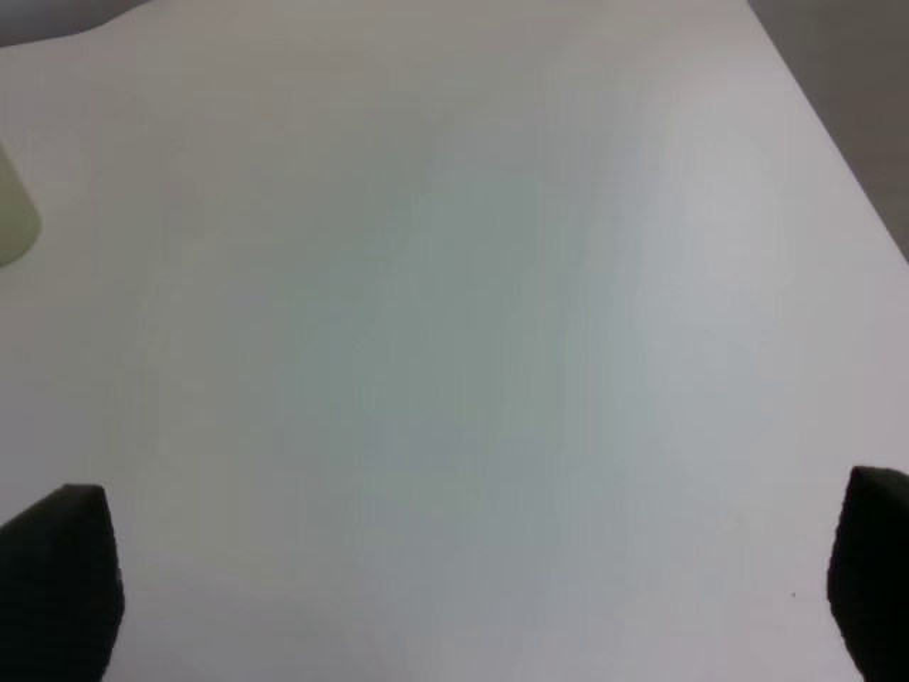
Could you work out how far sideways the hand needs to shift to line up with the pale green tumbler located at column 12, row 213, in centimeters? It's 23.2 cm to the left.
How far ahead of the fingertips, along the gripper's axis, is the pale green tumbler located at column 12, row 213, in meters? Approximately 0.370 m.
